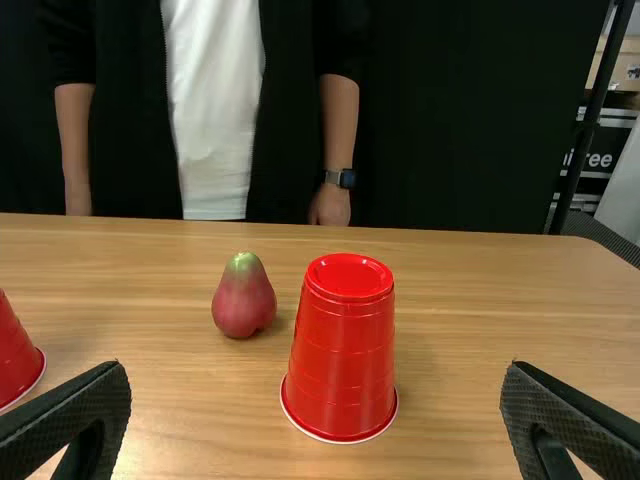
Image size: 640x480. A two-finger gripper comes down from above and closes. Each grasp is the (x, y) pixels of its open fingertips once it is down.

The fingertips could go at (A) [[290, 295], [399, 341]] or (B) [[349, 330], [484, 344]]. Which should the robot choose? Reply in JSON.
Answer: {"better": "A", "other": "finger_hits_object"}

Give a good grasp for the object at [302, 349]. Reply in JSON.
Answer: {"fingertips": [[283, 310], [409, 324]]}

